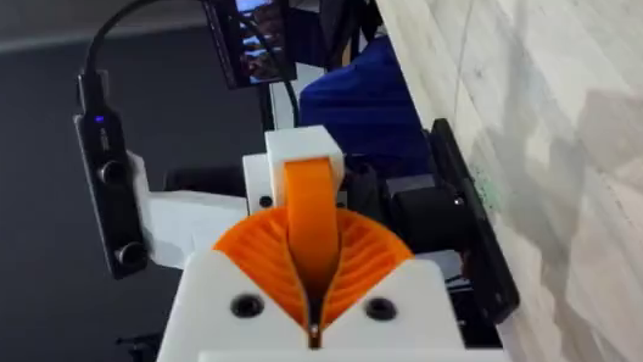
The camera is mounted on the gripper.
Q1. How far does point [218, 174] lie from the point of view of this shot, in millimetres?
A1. 361 mm

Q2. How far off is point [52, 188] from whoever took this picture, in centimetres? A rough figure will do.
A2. 224 cm

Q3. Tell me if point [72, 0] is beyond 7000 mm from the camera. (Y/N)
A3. N

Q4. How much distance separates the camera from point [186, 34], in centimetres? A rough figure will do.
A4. 313 cm

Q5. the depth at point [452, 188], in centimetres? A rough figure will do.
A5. 42 cm

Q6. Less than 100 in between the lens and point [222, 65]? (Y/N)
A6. Y

